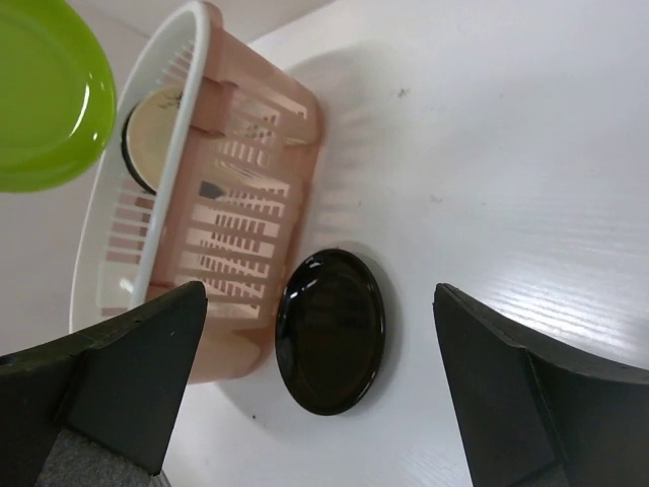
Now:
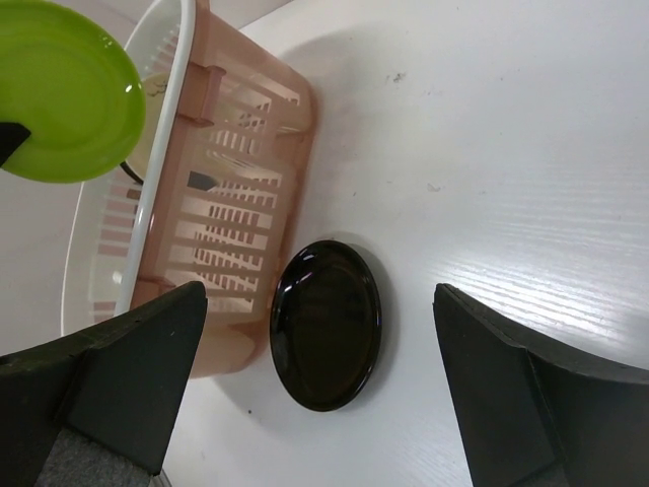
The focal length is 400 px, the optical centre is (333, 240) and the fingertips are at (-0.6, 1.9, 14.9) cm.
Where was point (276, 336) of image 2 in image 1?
[281, 341]
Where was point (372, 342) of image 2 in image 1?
[376, 349]
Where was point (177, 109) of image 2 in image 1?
[191, 121]
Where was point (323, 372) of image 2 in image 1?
[327, 377]
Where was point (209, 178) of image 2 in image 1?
[217, 187]
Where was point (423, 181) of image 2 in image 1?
[425, 192]
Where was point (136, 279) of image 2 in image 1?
[148, 285]
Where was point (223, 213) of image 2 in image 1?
[229, 221]
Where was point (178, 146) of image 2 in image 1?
[191, 157]
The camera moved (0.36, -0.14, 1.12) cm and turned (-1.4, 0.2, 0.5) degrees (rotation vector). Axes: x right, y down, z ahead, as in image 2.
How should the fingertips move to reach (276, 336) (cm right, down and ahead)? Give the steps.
Match in image 1: (281, 341)
Lens distortion: small
Without the rotation = (281, 341) rotated by (1.4, -0.2, -0.5) degrees = (281, 331)
Disparity in x = 281 − 276 = 5 px, too small to triangulate
Depth ≈ 39.9 cm
Right of the camera = (x − centre x) × depth / focal length = (276 − 333) × 39.9 / 400 = -5.7 cm
Down from the camera = (y − centre y) × depth / focal length = (336 − 240) × 39.9 / 400 = 9.6 cm
Offset = (right, down, depth) − fingertips = (-5.7, 9.6, 39.9) − (-0.6, 1.9, 14.9) = (-5.1, 7.7, 25.0) cm
Is that point where the fingertips would close? no
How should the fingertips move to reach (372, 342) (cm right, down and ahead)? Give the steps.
Match in image 1: (376, 349)
Lens distortion: small
Without the rotation = (376, 349) rotated by (1.4, -0.2, -0.5) degrees = (375, 338)
Disparity in y = 338 − 342 = -4 px, too small to triangulate
Depth ≈ 31.0 cm
Right of the camera = (x − centre x) × depth / focal length = (372 − 333) × 31.0 / 400 = 3.0 cm
Down from the camera = (y − centre y) × depth / focal length = (342 − 240) × 31.0 / 400 = 7.9 cm
Offset = (right, down, depth) − fingertips = (3.0, 7.9, 31.0) − (-0.6, 1.9, 14.9) = (3.6, 6.0, 16.1) cm
Is that point where the fingertips would close? no
